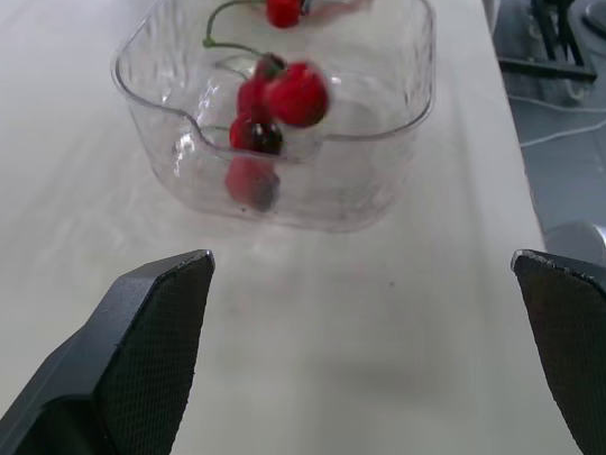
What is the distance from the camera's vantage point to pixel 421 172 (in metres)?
0.273

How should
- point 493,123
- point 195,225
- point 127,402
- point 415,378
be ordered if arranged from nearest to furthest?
point 127,402
point 415,378
point 195,225
point 493,123

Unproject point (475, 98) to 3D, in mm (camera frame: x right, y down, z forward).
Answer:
(129, -97, 325)

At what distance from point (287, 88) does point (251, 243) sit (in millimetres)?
82

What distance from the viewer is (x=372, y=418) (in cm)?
18.1

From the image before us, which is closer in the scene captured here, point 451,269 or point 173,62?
point 451,269

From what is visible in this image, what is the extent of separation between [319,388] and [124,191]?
155 millimetres

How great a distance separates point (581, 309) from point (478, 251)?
0.563 ft

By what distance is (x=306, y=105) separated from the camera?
198 mm

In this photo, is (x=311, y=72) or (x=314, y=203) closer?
(x=311, y=72)

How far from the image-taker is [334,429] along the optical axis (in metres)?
0.178

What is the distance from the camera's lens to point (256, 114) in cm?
24.9

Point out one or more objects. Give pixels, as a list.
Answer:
- grey floor (576, 170)

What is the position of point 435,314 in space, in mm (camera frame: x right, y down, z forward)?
(65, 42, 213)

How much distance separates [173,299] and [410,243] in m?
0.180

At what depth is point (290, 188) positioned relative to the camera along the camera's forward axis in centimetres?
25.0

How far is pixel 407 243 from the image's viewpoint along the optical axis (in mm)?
239

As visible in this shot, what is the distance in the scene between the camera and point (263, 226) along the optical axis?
243 millimetres
